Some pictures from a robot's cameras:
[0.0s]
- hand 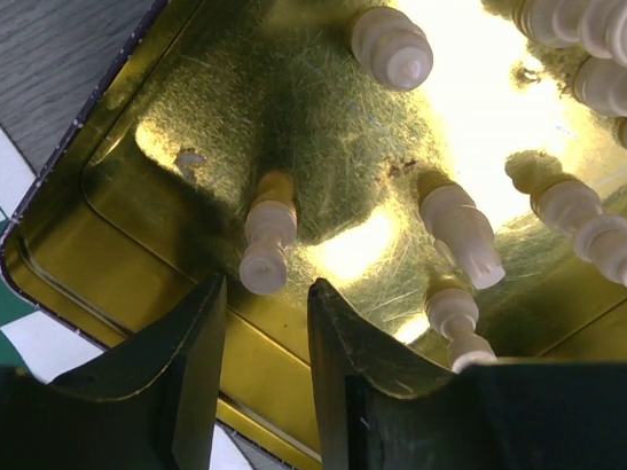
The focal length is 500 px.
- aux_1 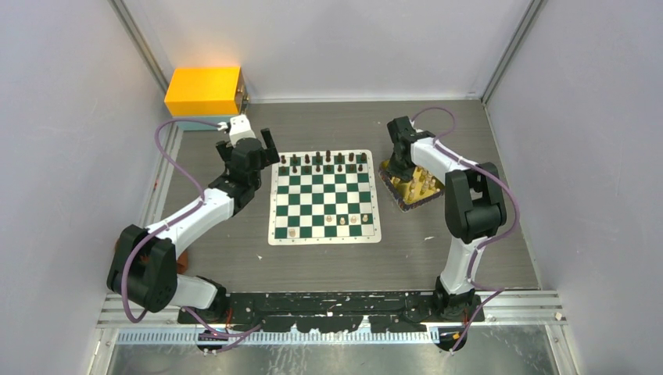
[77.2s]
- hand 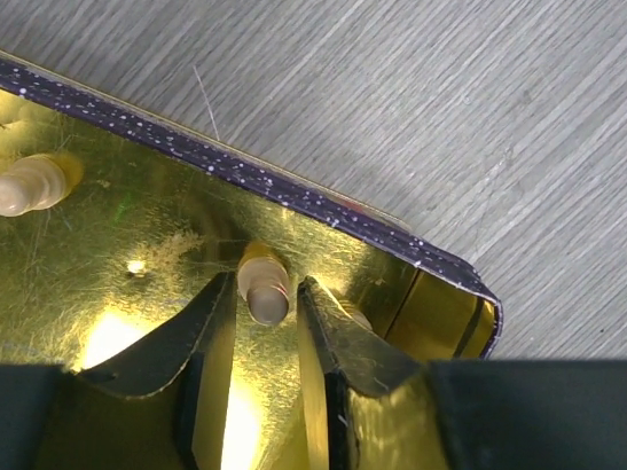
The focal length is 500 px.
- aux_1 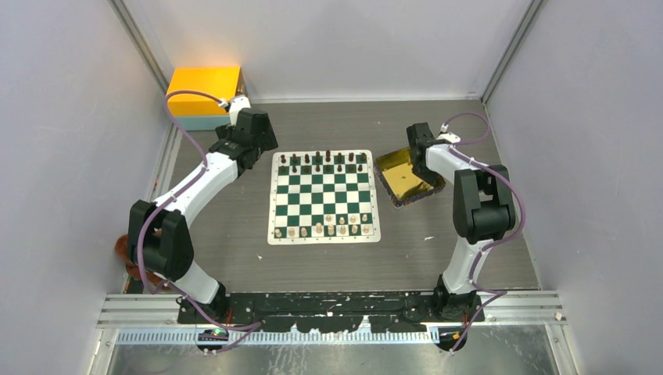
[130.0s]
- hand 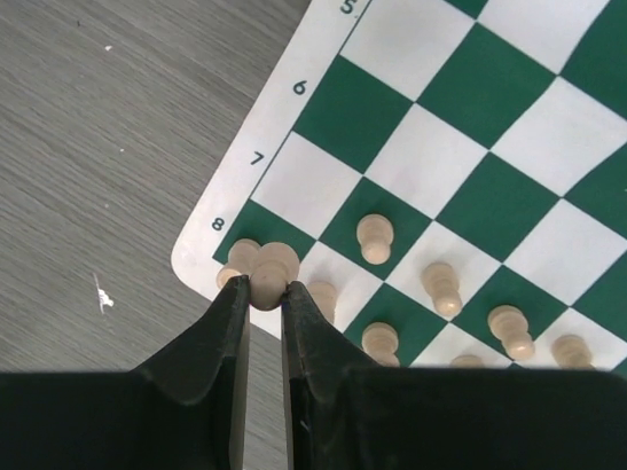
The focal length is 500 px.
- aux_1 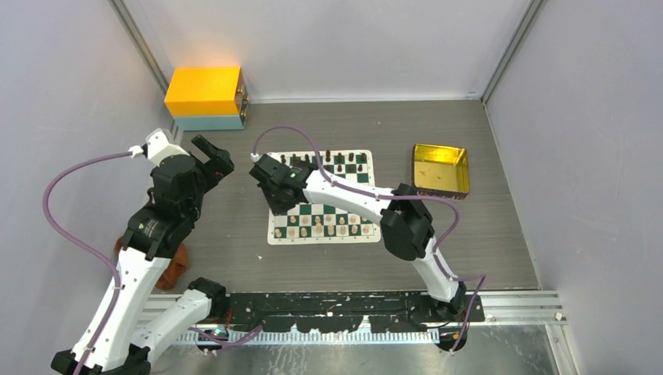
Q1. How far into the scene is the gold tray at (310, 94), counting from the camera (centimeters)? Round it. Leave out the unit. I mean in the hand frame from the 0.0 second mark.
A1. 15

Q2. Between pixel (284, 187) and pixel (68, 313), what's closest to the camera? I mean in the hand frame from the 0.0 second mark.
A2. pixel (68, 313)

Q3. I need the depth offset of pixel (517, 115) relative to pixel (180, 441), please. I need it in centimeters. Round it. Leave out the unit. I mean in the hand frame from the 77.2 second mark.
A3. 11

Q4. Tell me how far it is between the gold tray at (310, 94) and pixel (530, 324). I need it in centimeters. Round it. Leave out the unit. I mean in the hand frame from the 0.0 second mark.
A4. 12

